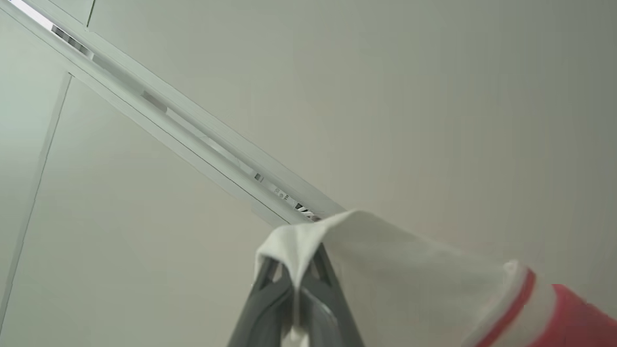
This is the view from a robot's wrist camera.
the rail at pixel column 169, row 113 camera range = 0.467 metres
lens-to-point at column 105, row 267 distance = 0.532 metres
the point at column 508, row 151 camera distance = 0.342 metres
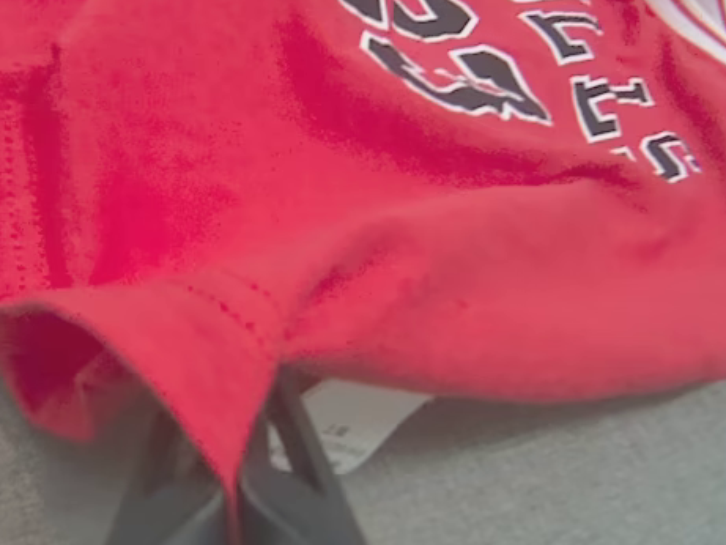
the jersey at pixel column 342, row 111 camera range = 0.210 metres
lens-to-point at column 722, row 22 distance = 0.358 metres
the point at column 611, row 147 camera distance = 0.277 metres
